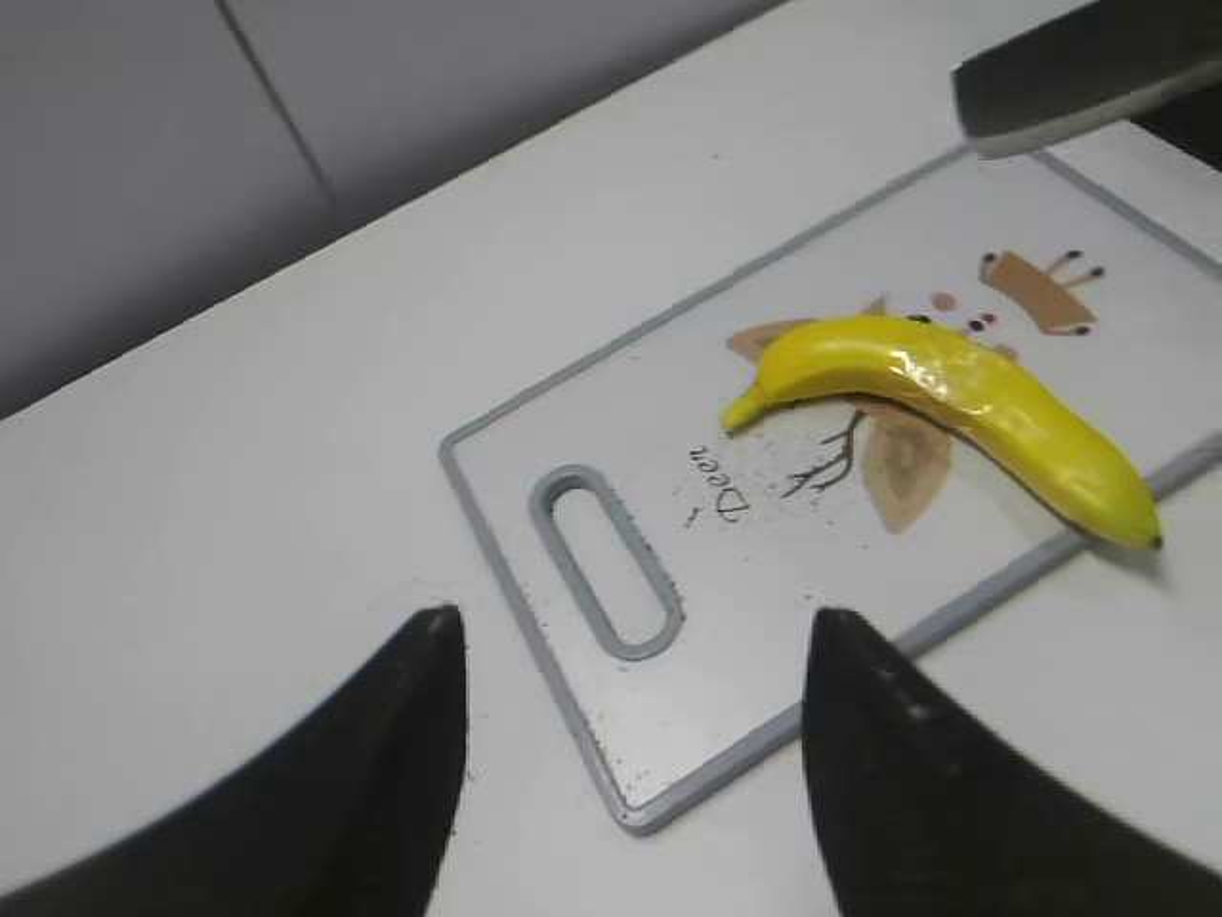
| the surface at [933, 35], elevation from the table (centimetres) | 0.0 |
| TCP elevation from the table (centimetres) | 26.8 |
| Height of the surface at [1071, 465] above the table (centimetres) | 3.7 |
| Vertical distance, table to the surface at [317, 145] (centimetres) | 5.1 |
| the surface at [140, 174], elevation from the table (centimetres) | 8.6 |
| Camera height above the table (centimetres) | 38.2 |
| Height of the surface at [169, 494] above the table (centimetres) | 0.0 |
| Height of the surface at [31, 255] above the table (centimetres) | 7.2 |
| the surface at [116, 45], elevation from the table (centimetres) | 15.5 |
